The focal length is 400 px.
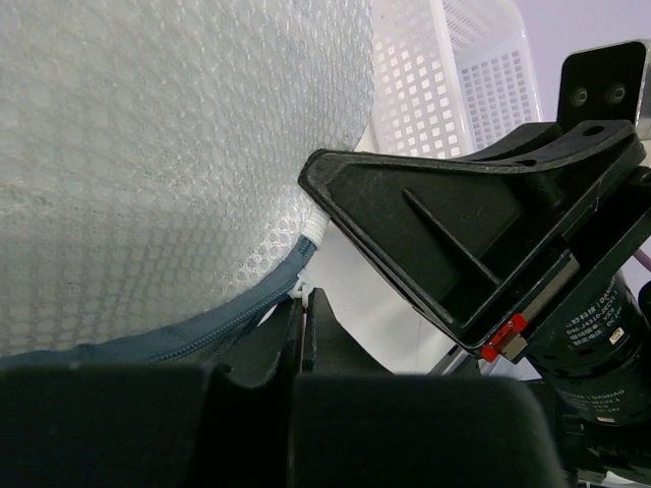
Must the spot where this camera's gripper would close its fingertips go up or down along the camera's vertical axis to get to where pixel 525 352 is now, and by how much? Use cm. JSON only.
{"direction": "down", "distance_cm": 2.0}

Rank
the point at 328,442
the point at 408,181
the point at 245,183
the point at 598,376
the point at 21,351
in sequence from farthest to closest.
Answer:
the point at 598,376, the point at 408,181, the point at 245,183, the point at 21,351, the point at 328,442

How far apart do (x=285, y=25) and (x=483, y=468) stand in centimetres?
9.2

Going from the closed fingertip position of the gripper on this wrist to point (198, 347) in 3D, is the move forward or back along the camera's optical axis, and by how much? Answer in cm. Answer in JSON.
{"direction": "back", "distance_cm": 4.9}

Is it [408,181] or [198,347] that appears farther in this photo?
[408,181]

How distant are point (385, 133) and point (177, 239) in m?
0.330

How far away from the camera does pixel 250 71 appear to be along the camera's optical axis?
8.6cm

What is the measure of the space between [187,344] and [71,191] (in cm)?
4.7

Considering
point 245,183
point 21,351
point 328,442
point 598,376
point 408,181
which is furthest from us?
point 598,376

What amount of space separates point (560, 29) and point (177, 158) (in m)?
0.646

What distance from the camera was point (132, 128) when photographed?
0.069 meters

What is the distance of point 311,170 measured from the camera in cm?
12.4

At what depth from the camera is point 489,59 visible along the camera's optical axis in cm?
57.1

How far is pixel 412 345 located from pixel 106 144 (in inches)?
15.43

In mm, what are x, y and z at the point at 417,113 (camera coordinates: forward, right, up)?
(347, 82, 117)

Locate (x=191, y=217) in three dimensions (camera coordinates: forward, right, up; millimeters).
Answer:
(88, -29, 7)

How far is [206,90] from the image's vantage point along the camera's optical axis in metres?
0.078

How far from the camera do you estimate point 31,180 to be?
0.197 feet

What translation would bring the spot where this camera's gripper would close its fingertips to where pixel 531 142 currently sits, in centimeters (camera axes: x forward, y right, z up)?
(1.8, 9.4, 6.2)

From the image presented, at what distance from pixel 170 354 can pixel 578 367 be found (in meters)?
0.174

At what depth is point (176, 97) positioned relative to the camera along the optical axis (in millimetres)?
74

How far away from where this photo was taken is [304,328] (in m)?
0.102

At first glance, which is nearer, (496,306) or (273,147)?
(273,147)

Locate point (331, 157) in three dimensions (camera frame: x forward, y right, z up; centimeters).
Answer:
(12.6, 0.2, 2.8)

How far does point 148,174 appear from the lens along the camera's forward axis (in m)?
0.075

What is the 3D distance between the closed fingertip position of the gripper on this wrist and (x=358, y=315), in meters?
0.209

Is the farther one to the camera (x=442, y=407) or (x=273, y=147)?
(x=273, y=147)
